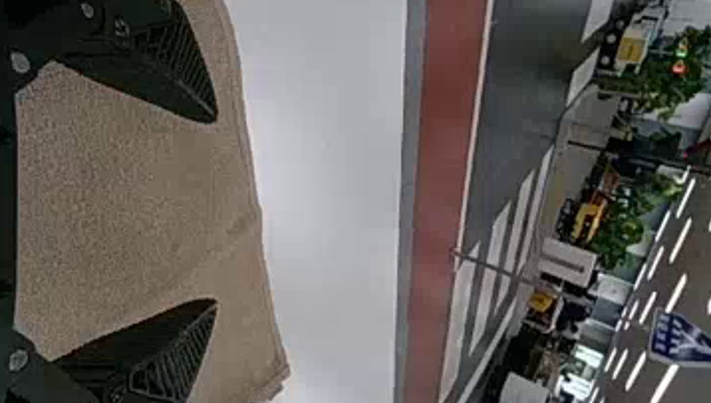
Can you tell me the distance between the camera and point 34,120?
0.233 metres

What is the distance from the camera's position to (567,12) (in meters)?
4.601

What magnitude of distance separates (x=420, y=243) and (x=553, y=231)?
21.991 ft

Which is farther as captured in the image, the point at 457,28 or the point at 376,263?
the point at 457,28

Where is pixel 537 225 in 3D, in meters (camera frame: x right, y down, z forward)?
(2.978, 0.393, 6.874)

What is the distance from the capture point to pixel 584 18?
18.029 feet

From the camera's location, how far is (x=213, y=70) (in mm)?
315

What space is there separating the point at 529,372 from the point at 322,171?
385.27 inches

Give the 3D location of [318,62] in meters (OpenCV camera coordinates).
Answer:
(-0.033, -0.127, 0.398)

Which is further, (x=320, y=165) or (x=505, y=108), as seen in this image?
(x=505, y=108)

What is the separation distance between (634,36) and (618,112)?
212.7 centimetres

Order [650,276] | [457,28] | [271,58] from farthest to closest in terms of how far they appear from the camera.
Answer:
[650,276]
[457,28]
[271,58]

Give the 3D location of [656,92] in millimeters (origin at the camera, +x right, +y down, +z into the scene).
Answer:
(5375, -1952, 7384)

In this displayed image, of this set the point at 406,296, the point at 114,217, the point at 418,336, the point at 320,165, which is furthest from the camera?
the point at 418,336

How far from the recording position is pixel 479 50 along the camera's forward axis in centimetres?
286.4

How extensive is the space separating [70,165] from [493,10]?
121.52 inches

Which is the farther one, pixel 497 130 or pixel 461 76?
pixel 497 130

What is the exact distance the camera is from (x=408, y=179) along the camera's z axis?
251.0cm

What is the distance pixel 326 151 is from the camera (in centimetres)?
44.9

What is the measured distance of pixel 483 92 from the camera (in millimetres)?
3179

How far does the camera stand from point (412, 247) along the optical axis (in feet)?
9.598

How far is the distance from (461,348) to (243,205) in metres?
5.287

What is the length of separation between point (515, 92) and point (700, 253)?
6318 millimetres
